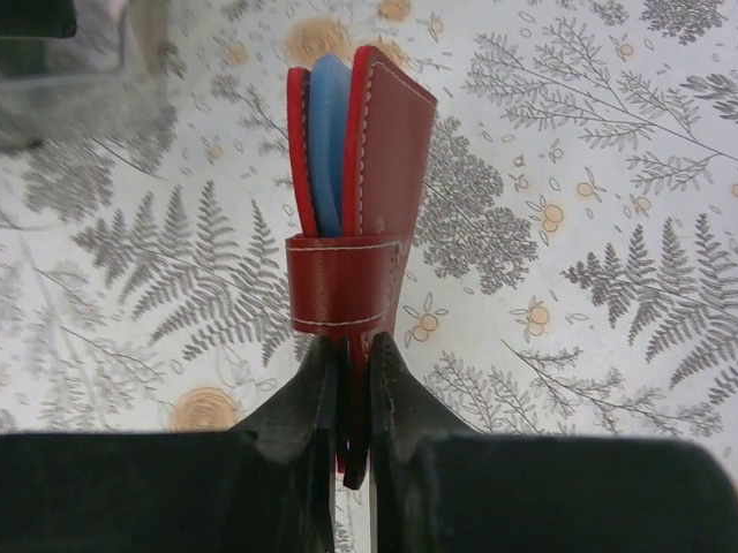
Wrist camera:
Where along the depth axis is the spot at 581,403, counting from the camera in cm? Number only.
Answer:
26.8
How far away does the spot at 625,508 sit from the point where this was shot in cm? Number only.
Answer:
3.1
Along the viewing direction, how far away is the spot at 716,143 in cm? Number only.
Answer:
29.6
Please verify whether the lens is less than 20 cm from the spot at 300,113. (yes/no)
Answer:
yes
